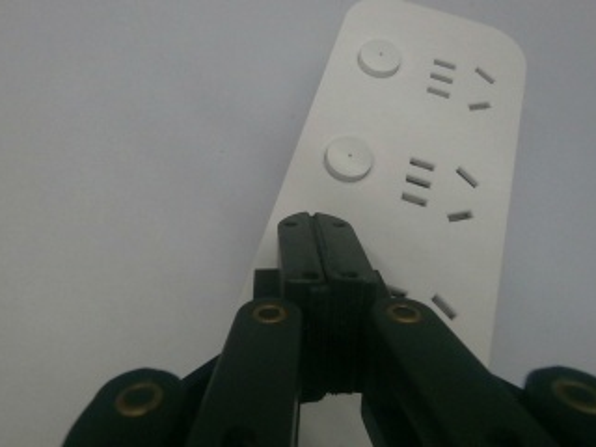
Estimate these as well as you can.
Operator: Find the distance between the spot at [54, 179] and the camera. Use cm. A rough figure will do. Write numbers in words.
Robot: Fourteen centimetres.
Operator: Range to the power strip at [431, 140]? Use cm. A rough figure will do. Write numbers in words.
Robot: Thirteen centimetres.
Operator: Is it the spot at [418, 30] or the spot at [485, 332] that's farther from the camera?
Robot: The spot at [418, 30].
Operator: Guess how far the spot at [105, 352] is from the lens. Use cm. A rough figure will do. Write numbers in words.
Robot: Thirteen centimetres.
